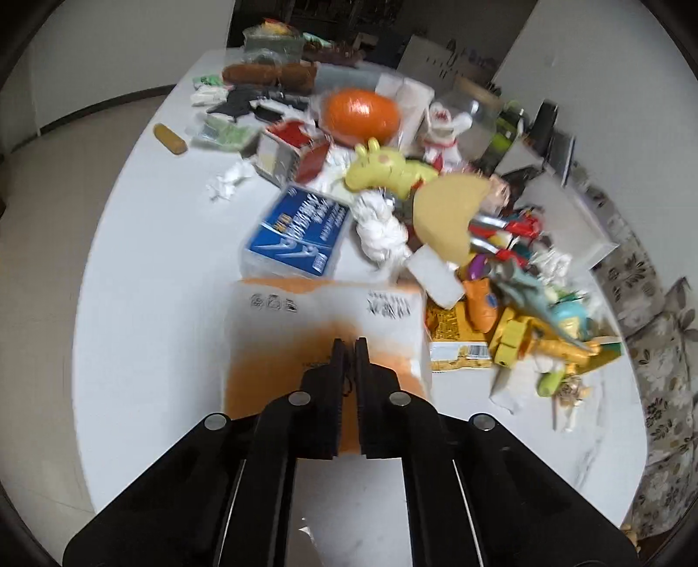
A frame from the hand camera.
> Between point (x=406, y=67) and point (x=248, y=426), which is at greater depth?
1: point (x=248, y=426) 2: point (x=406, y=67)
2
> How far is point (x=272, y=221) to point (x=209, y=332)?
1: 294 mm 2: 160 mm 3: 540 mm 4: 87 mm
4
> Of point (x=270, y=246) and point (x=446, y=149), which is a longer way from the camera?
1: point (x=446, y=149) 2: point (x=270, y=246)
1
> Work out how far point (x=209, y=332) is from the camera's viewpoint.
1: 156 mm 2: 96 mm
1
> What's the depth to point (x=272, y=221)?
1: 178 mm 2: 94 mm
1
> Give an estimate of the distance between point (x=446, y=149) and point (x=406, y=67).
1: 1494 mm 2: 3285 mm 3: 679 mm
2
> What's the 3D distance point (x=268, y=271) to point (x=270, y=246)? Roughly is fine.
16 mm.
